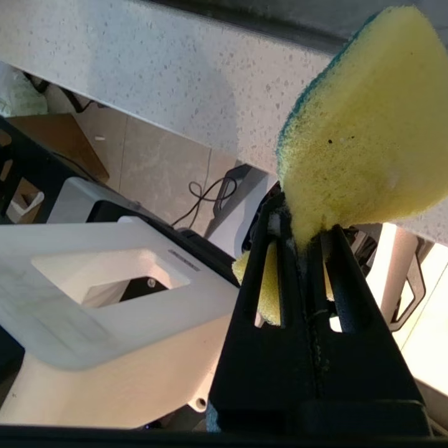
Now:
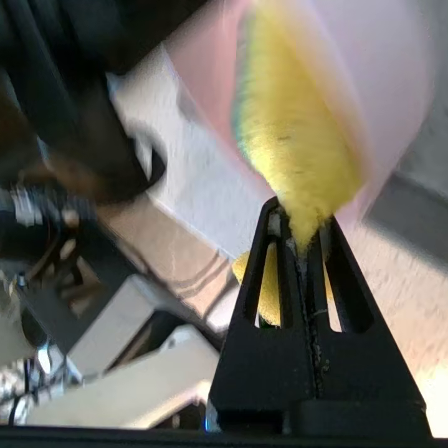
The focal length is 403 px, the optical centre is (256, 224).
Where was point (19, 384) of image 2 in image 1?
hidden
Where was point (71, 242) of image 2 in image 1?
[9, 161]
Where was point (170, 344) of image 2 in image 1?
[116, 234]
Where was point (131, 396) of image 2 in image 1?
[52, 241]
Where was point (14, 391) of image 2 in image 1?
hidden
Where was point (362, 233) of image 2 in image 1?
[256, 44]
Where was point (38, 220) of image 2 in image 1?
out of view
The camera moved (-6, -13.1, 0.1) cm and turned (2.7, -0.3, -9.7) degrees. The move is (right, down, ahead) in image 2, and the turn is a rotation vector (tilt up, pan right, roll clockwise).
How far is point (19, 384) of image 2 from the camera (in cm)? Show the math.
Match in image 1: hidden, so can't triangulate
Estimated depth ≈ 211.1 cm
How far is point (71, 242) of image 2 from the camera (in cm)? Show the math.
Match in image 1: (9, 161)
Lens distortion: small
Without the rotation = (9, 161) rotated by (-2.7, 0.3, 9.7) degrees = (26, 140)
Disparity in y = 140 - 242 = -102 px
Pixels from centre = 140 - 224 = -84 px
Depth = (focal length * move down - pixels from centre * move ahead) / disparity = (403 * (-13.1) - (-84) * 0.1) / (-102) = (-5279.3 - (-8.4)) / (-102) = -5270.9 / (-102) = 51.7 cm
